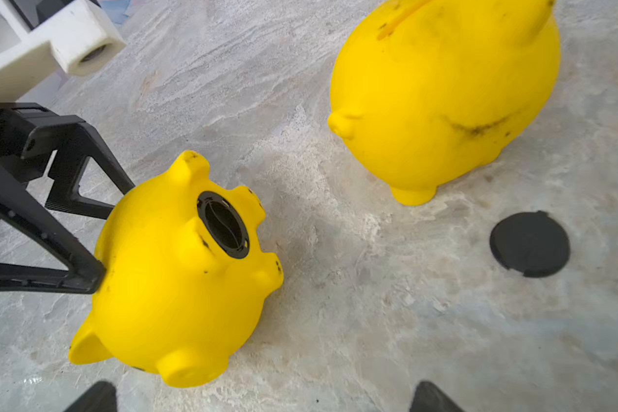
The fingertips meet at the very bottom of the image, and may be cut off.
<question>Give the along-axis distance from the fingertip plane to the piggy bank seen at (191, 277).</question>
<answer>Roughly 6.7 centimeters.</answer>
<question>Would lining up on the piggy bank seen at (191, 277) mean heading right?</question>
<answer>nope</answer>
